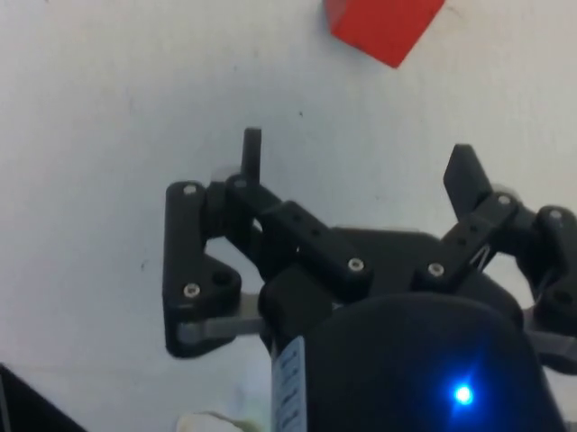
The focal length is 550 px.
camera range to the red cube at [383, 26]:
30.9 cm
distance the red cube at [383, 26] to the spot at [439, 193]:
19.1 cm
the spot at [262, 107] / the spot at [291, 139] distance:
3.6 cm
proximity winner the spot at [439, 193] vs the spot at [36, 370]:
the spot at [439, 193]
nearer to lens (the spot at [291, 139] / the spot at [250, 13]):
the spot at [250, 13]
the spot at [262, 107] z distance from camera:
40.1 cm
